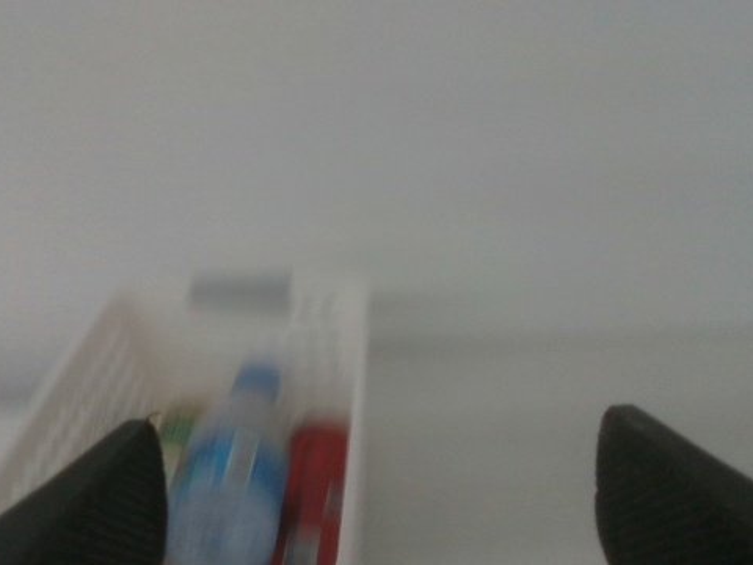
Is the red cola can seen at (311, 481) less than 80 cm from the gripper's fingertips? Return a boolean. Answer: True
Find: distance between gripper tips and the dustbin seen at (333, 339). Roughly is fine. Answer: 39 cm
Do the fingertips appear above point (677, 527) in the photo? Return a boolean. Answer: True
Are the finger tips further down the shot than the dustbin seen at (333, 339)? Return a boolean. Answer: True
